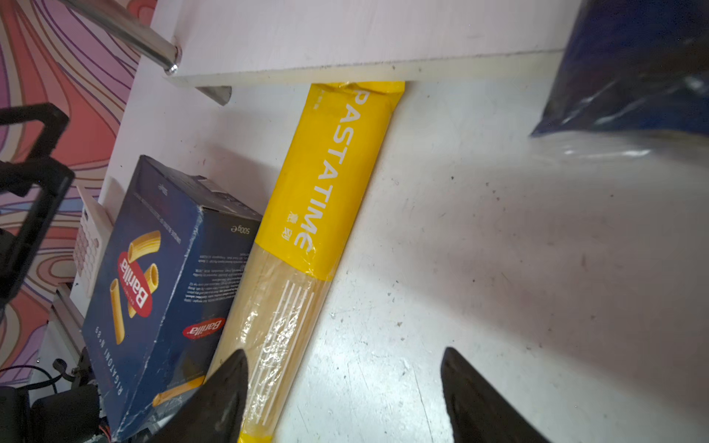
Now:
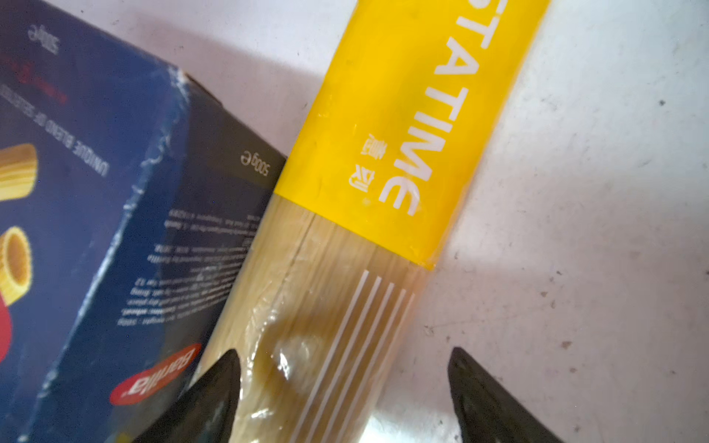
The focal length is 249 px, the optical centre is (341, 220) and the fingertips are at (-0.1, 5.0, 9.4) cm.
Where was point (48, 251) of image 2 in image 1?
[162, 273]
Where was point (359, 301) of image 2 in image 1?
[285, 296]
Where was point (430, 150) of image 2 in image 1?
[316, 218]
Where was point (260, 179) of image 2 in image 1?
[246, 236]
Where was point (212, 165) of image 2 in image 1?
[216, 235]
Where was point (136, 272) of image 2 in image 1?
[189, 280]
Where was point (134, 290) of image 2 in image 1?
[189, 287]
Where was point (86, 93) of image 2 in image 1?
[175, 212]
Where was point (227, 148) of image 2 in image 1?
[223, 227]
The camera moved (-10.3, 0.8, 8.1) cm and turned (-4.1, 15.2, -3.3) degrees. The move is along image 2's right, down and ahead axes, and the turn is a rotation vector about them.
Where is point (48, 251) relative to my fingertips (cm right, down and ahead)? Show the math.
Same point in image 1: (162, 273)
Lens distortion: small, but non-square pixels can throw off triangulation
Depth by eye ~ 7.6 cm
Right of the camera = (x - centre x) * depth / focal length = (48 - 341) * 7.6 / 249 = -8.9 cm
Down from the camera = (y - centre y) * depth / focal length = (251 - 220) * 7.6 / 249 = 0.9 cm
From the fingertips = (right, down, depth) - fingertips = (-8.9, 0.9, 7.6) - (-0.1, 5.0, 9.4) = (-8.8, -4.1, -1.8) cm
Is that point where the fingertips would close? no
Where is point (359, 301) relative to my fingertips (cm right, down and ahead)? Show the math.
Same point in image 1: (285, 296)
Lens distortion: small
Corrected for the turn = (285, 296) rotated by (4.1, -15.2, 3.3) degrees = (207, 278)
Parallax in x = 207 - 359 = -152 px
Pixels from centre = 207 - 341 = -134 px
Depth = (focal length * move right - pixels from centre * move ahead) / parallax = (249 * (-10.3) - (-134) * 8.1) / (-152) = (-2564.7 - (-1085.4)) / (-152) = -1479.3 / (-152) = 9.7 cm
Right of the camera = (x - centre x) * depth / focal length = (359 - 341) * 9.7 / 249 = 0.7 cm
Down from the camera = (y - centre y) * depth / focal length = (301 - 220) * 9.7 / 249 = 3.2 cm
From the fingertips = (right, down, depth) - fingertips = (0.7, 3.2, 9.7) - (-0.1, 5.0, 9.4) = (0.8, -1.8, 0.3) cm
Is that point where the fingertips would close? maybe
